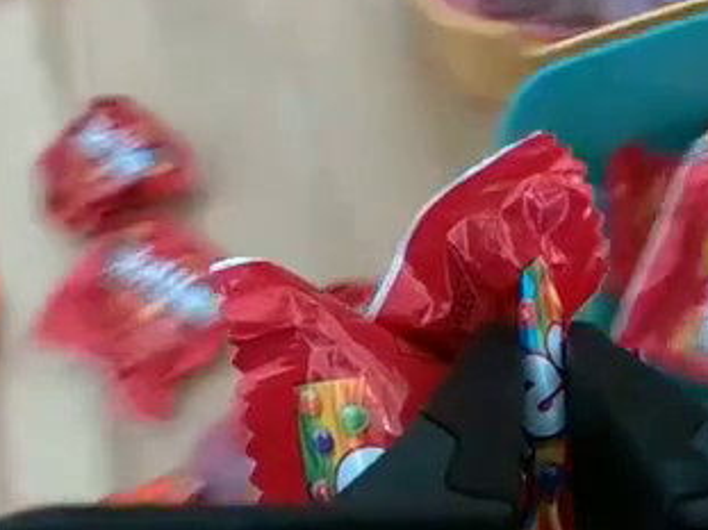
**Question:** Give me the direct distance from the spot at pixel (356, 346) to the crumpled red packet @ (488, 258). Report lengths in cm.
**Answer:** 2.4 centimeters

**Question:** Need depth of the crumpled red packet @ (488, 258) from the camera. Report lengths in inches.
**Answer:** 4.0 inches

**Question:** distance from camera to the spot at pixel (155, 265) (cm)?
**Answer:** 32.1 centimeters

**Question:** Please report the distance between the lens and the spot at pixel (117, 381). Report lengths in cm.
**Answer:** 31.3 centimeters

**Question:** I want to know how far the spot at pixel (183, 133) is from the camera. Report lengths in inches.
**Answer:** 14.1 inches

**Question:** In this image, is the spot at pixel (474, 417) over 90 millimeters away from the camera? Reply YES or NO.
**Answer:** NO

